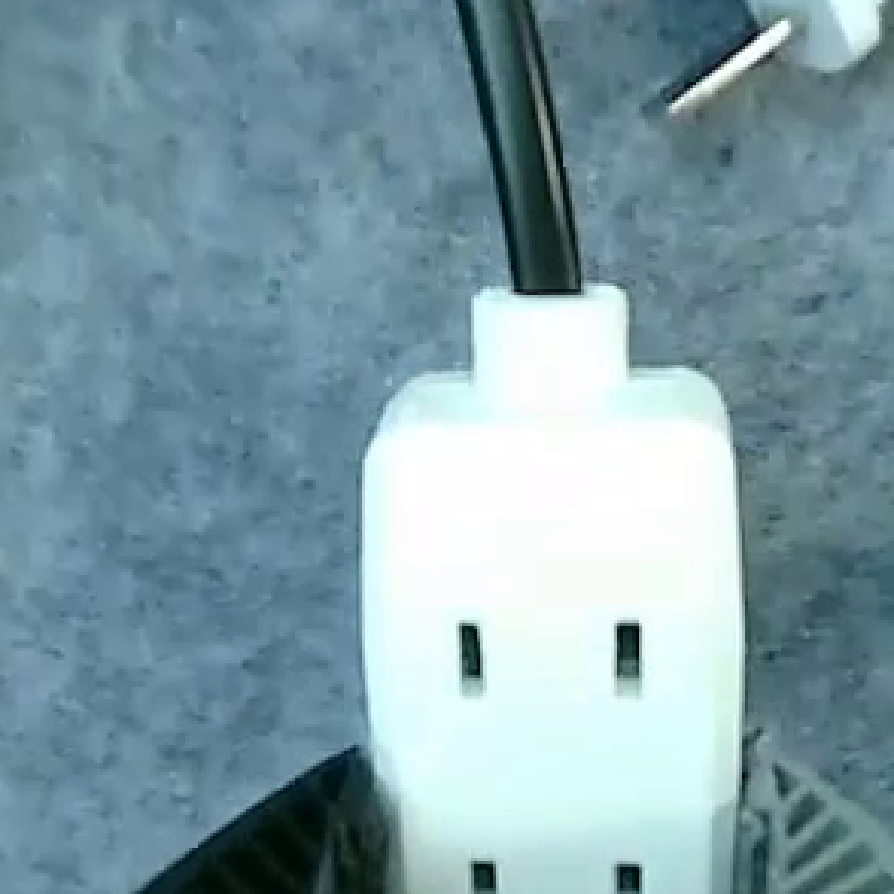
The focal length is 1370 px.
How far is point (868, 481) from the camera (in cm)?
16.2
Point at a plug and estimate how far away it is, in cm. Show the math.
Location: (554, 606)
Endpoints: (363, 627), (743, 627)
Size in pixels = 743 - 363 = 380 px
Real size ≈ 3.4 cm
Distance = focal length × real size / size in pixels = 1370 × 3.4 / 380 = 12.3 cm
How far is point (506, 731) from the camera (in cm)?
12.6
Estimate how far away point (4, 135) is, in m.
0.133
